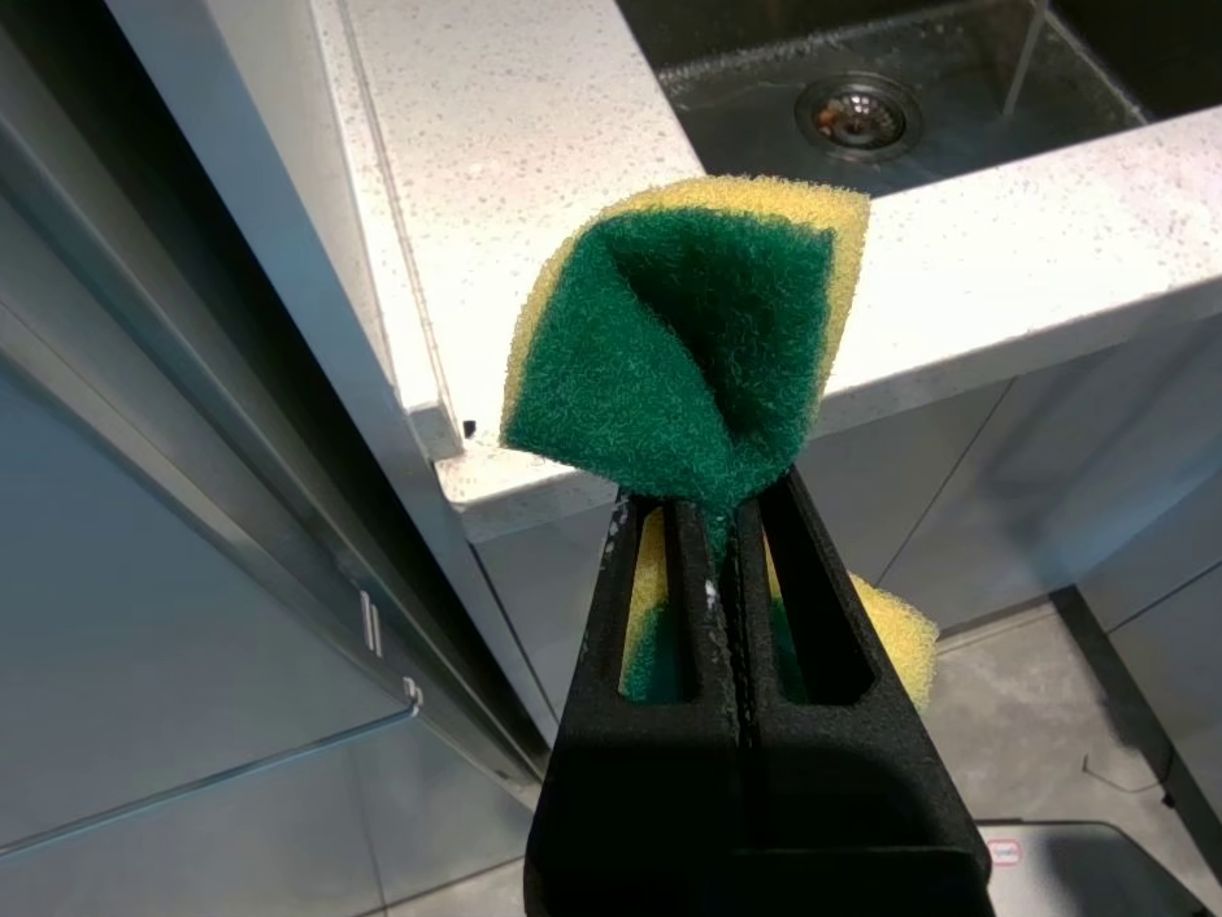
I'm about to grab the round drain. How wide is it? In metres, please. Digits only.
0.117
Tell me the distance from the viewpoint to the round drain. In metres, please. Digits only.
0.785
